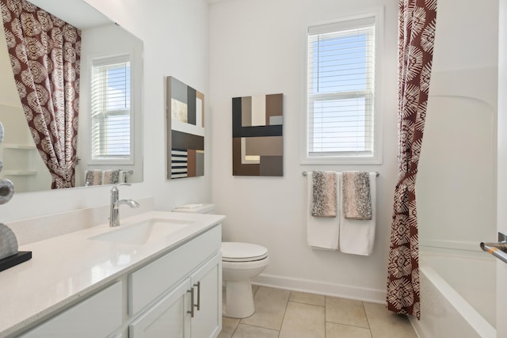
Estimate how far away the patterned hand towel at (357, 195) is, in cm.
202.7
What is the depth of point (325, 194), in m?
2.11
